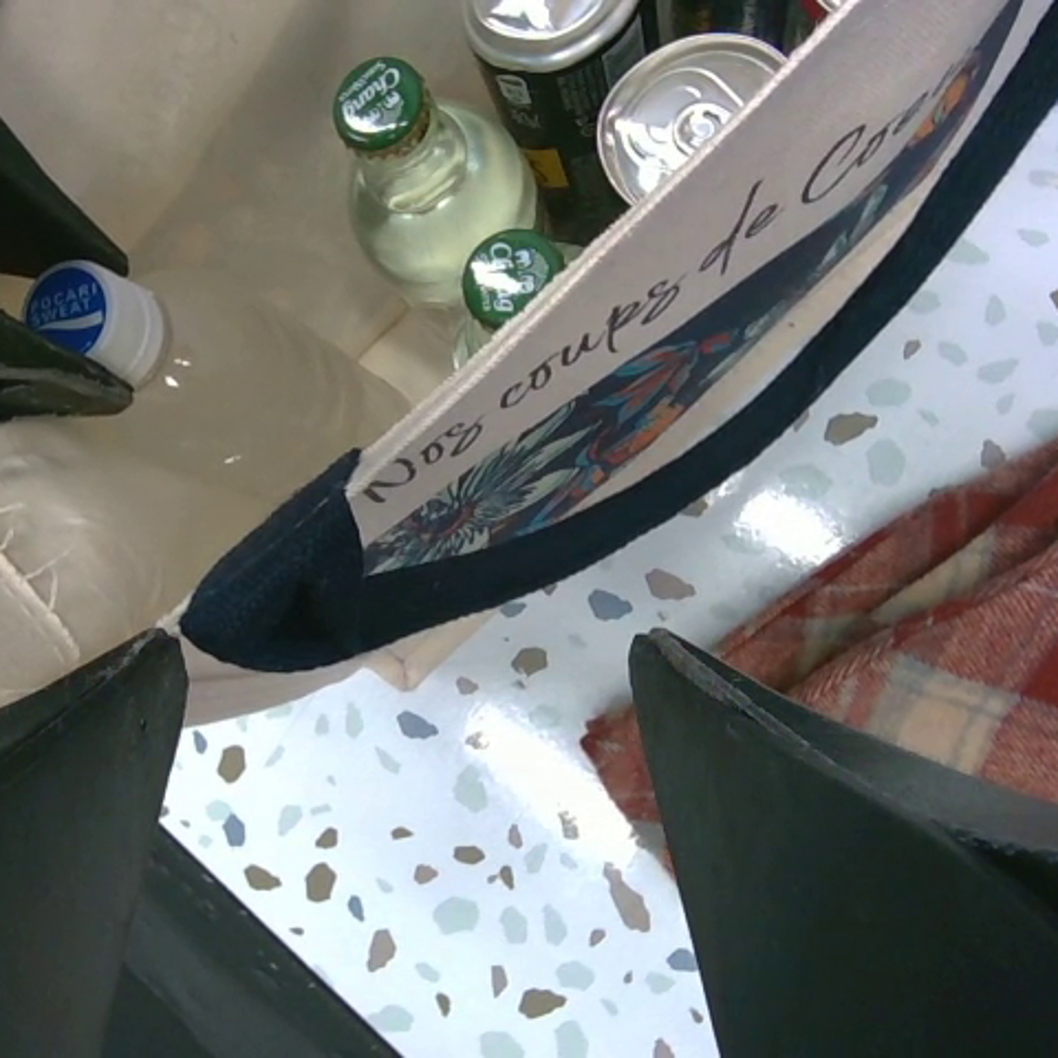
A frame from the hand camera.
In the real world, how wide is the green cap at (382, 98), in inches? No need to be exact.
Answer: It measures about 1 in.
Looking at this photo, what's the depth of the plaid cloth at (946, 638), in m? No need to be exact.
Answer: It's 0.29 m away.
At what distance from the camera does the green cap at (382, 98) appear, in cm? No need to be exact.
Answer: Close to 24 cm.
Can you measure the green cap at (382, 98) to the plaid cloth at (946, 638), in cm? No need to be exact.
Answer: Roughly 25 cm.
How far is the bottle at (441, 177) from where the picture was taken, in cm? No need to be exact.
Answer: It's roughly 26 cm from the lens.
